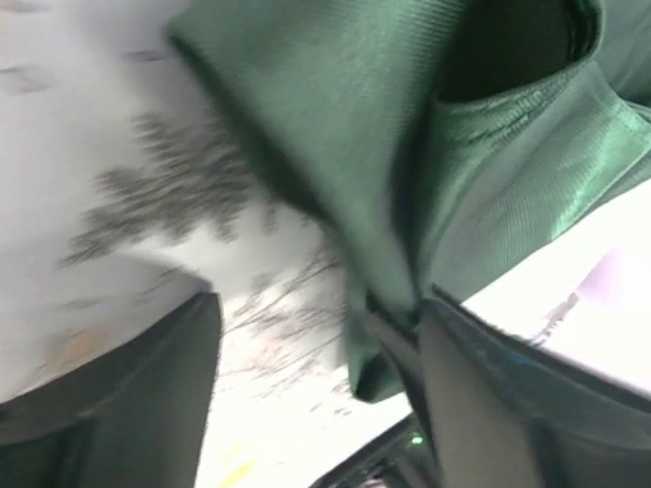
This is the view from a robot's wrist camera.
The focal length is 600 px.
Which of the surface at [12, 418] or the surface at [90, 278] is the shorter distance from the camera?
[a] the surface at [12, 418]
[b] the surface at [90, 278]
[a]
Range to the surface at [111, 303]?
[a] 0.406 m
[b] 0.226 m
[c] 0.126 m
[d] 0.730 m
[c]
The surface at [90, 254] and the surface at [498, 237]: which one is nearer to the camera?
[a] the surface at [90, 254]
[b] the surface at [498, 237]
[a]
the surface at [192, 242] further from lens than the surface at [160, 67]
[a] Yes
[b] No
[a]
